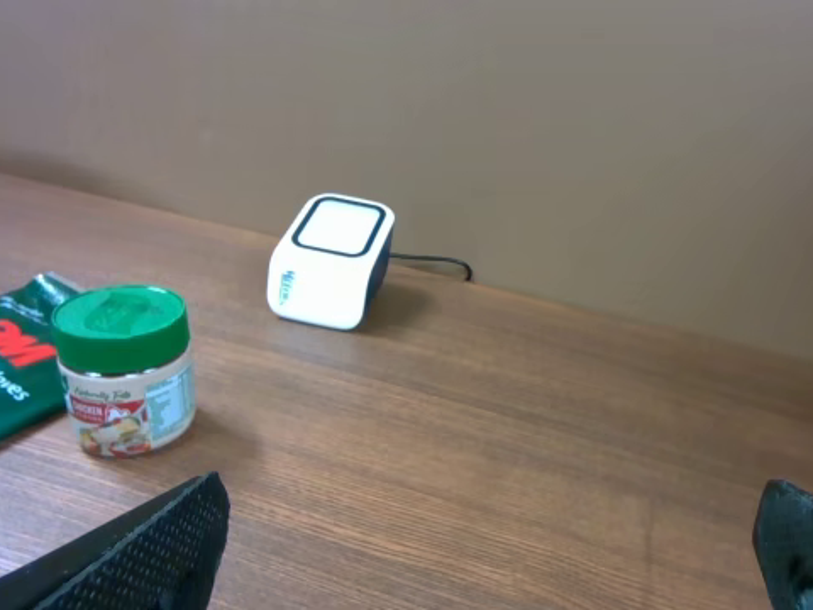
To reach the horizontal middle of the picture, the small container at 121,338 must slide right.
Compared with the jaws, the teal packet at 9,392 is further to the left in the image.
